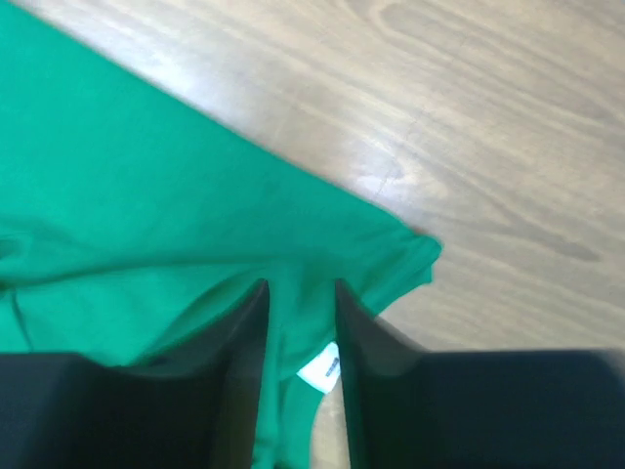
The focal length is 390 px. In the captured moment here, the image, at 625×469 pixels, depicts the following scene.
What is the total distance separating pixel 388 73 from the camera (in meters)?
0.218

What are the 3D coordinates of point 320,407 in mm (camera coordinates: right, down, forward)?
(4, 114, 257)

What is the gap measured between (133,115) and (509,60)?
21.6 cm

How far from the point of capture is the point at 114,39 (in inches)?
8.39

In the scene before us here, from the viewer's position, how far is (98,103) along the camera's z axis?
0.216 metres

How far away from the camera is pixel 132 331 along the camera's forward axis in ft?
0.810

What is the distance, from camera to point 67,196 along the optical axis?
22.5 centimetres

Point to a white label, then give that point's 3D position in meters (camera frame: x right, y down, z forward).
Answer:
[320, 370], at (0.004, 0.085, 0.246)

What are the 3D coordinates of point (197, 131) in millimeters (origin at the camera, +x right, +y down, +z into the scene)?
(-66, -60, 218)

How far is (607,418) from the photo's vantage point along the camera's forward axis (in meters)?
0.031

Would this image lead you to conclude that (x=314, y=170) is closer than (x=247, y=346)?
No

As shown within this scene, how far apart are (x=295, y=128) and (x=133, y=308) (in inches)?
5.93

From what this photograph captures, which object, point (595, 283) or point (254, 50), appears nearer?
point (254, 50)

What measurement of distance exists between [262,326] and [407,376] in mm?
82

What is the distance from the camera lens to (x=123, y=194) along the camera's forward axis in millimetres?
225

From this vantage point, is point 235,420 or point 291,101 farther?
point 291,101

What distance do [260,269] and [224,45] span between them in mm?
129

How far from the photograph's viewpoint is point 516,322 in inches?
9.71
